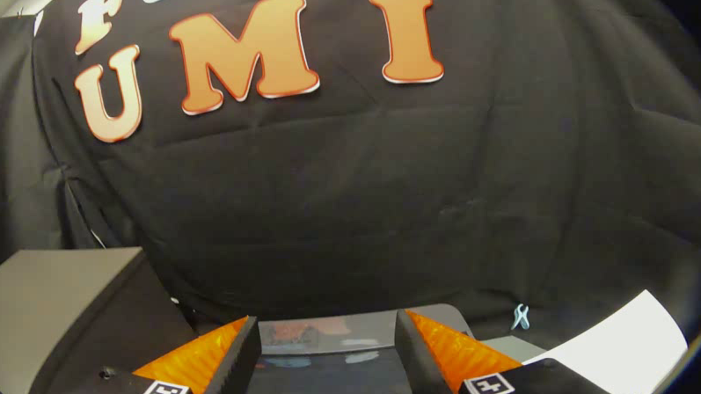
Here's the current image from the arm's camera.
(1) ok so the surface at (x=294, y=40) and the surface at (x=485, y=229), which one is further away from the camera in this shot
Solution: surface at (x=485, y=229)
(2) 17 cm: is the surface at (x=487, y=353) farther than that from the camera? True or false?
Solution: false
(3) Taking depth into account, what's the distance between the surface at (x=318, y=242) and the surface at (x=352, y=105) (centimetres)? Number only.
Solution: 44.9
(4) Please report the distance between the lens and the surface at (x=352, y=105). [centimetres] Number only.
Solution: 65.5
